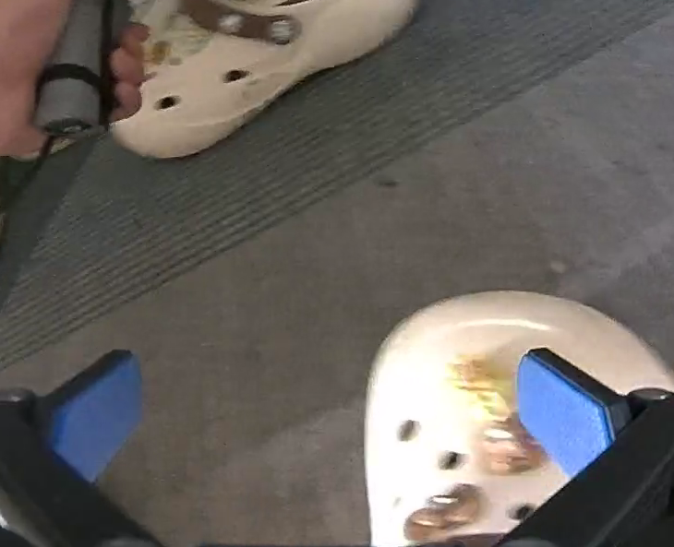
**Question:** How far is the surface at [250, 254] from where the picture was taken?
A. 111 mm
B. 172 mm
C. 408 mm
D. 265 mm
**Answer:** C. 408 mm

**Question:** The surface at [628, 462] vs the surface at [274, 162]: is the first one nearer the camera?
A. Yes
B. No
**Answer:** A. Yes

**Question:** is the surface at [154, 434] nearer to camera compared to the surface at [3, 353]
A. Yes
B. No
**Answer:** A. Yes

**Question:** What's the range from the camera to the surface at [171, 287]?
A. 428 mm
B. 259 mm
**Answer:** A. 428 mm

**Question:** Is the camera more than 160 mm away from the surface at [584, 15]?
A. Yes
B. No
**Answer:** A. Yes

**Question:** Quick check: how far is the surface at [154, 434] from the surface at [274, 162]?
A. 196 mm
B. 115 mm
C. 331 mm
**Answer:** A. 196 mm

